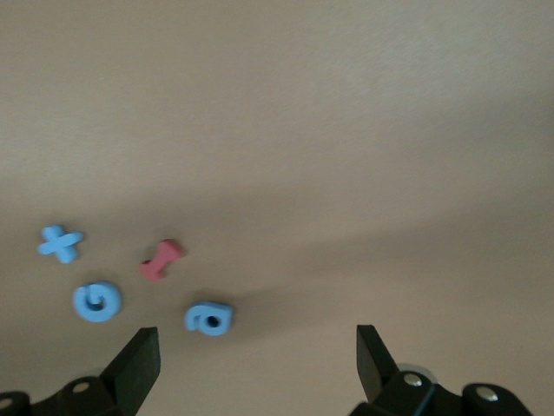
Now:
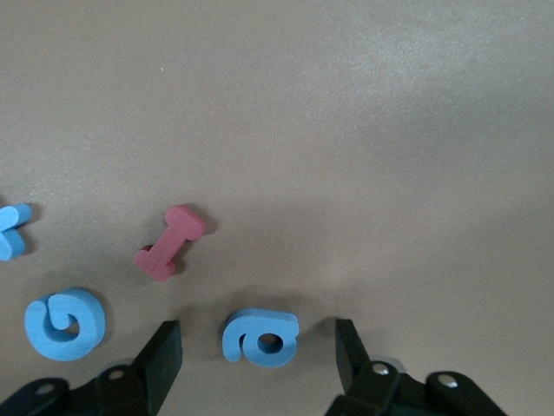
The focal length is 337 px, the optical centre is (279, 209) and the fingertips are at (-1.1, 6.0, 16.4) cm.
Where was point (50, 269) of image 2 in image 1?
[90, 269]
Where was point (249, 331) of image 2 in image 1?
[201, 314]
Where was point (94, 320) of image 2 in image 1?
[114, 300]
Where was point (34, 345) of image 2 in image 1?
[77, 311]
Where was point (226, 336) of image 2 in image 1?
[187, 316]
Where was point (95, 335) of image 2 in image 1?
[114, 308]
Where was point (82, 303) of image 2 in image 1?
[108, 290]
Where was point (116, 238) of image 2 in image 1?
[129, 254]
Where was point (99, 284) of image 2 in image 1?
[118, 279]
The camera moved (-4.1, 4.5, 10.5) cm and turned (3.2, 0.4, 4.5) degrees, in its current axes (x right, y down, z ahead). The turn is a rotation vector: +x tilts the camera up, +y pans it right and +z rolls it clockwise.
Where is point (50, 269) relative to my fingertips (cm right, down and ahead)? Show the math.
Match in image 1: (90, 269)
Lens distortion: small
With the camera's turn undone = (90, 269) rotated by (-3.2, -0.4, -4.5) degrees = (91, 304)
Shift in x = 91 - 50 = 41 px
Pixels from centre = 91 - 279 = -188 px
Depth = (focal length * move right - pixels from centre * move ahead) / shift = (337 * (-4.1) - (-188) * 10.5) / 41 = (-1381.7 - (-1974)) / 41 = 592.3 / 41 = 14.4 cm
Right of the camera = (x - centre x) * depth / focal length = (50 - 279) * 14.4 / 337 = -9.8 cm
Down from the camera = (y - centre y) * depth / focal length = (269 - 209) * 14.4 / 337 = 2.6 cm
Offset = (right, down, depth) - fingertips = (-9.8, 2.6, 14.4) - (-1.1, 6.0, 16.4) = (-8.7, -3.4, -2.0) cm
Is that point where the fingertips would close? no
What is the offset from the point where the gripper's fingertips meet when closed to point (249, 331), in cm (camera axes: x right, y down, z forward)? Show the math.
Match in image 1: (201, 314)
Lens distortion: small
With the camera's turn undone = (201, 314) rotated by (-3.2, -0.4, -4.5) degrees = (206, 341)
Shift in x = 206 - 249 = -43 px
Pixels from centre = 206 - 279 = -73 px
Depth = (focal length * move right - pixels from centre * move ahead) / shift = (337 * (-4.1) - (-73) * 10.5) / (-43) = (-1381.7 - (-766.5)) / (-43) = -615.2 / (-43) = 14.3 cm
Right of the camera = (x - centre x) * depth / focal length = (249 - 279) * 14.3 / 337 = -1.3 cm
Down from the camera = (y - centre y) * depth / focal length = (331 - 209) * 14.3 / 337 = 5.2 cm
Offset = (right, down, depth) - fingertips = (-1.3, 5.2, 14.3) - (-1.1, 6.0, 16.4) = (-0.2, -0.8, -2.1) cm
Is that point where the fingertips would close? maybe
